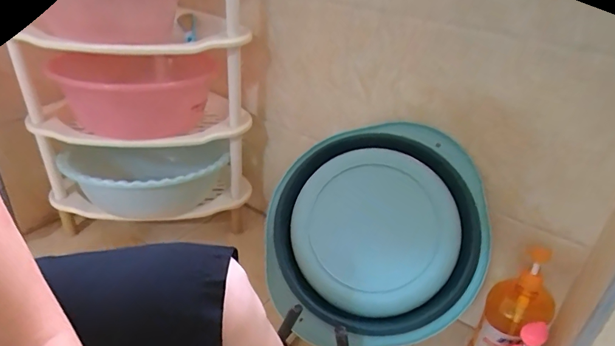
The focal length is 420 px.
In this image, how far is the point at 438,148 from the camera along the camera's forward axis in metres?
0.746

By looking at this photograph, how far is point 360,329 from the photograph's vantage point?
2.136ft

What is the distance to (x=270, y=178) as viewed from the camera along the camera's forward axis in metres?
1.090

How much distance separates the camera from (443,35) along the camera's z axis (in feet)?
2.074

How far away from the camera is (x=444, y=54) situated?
2.178 ft

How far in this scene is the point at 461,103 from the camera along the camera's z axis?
2.239ft

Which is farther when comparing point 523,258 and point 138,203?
point 138,203

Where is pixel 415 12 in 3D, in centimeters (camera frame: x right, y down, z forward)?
(16.9, -25.1, 64.7)

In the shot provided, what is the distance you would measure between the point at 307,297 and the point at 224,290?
367 mm

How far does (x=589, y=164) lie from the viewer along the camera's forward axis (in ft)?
2.018

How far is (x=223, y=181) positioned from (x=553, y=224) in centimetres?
76.8

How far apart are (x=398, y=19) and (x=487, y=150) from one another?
0.863ft

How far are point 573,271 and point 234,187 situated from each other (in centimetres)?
71.5

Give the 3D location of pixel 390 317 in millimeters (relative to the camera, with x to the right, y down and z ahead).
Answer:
(131, 228, 654)

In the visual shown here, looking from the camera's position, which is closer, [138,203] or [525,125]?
[525,125]

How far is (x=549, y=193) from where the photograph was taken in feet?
2.220

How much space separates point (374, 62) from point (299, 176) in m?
0.260

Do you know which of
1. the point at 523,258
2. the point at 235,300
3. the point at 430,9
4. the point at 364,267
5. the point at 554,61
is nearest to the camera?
the point at 235,300

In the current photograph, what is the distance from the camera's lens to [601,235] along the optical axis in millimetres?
665

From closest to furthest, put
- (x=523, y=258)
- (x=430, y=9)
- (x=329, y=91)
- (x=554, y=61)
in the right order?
(x=554, y=61)
(x=430, y=9)
(x=523, y=258)
(x=329, y=91)

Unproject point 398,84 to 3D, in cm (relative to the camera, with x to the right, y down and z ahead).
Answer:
(17.1, -16.7, 78.2)

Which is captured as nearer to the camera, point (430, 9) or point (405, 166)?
point (430, 9)

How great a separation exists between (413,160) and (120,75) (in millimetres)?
776
